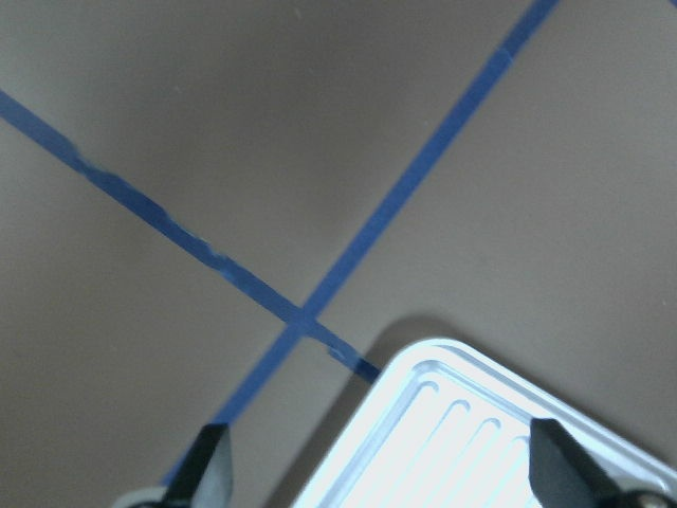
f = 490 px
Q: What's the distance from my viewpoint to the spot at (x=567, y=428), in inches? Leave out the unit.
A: 10.2
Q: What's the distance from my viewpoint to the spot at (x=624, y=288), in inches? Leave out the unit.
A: 10.1
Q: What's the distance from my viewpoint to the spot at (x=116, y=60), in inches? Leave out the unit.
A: 8.9
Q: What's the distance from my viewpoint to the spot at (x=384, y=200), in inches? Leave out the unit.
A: 9.5
